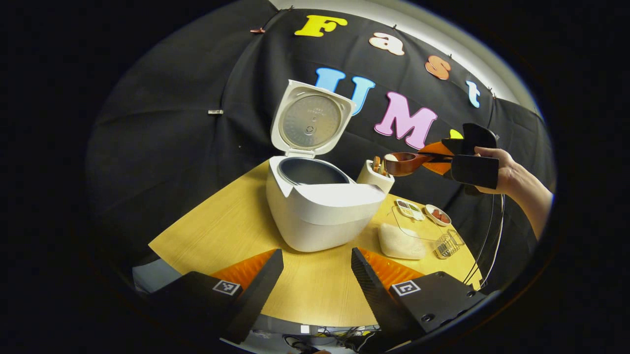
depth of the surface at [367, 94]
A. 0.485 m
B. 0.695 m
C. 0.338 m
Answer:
B
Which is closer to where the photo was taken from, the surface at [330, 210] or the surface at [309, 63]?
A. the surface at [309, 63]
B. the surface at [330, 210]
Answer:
B
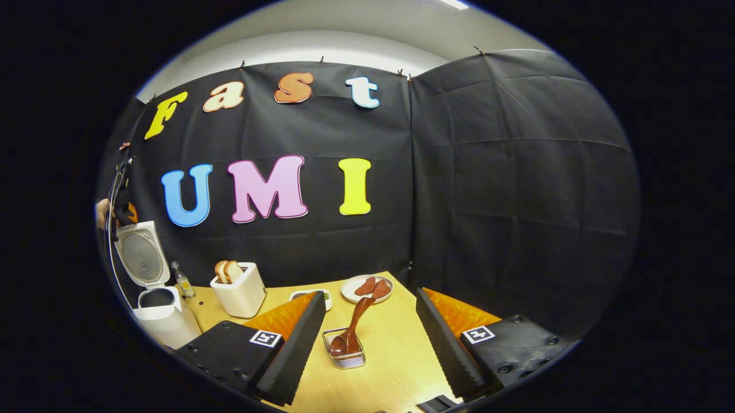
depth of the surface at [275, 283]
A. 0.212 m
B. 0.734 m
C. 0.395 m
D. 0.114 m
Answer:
B
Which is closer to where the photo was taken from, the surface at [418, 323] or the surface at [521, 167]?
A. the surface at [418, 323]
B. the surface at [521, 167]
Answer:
A
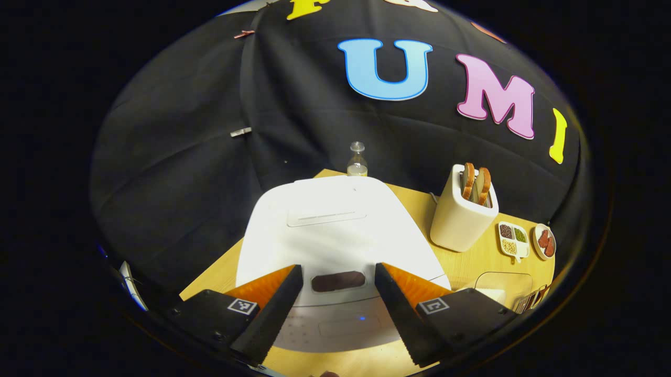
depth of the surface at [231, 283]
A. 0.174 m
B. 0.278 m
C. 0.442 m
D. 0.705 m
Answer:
B
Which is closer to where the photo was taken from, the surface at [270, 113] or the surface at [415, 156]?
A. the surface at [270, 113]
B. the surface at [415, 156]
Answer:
B
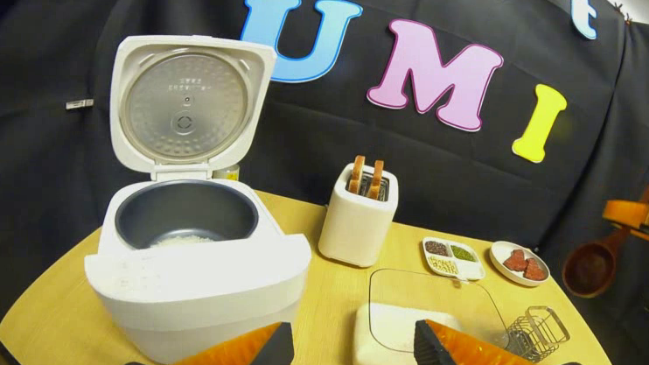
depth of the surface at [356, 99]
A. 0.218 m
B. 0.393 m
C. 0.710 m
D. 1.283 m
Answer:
C
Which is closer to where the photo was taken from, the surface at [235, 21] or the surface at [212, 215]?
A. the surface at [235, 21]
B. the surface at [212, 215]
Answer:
B
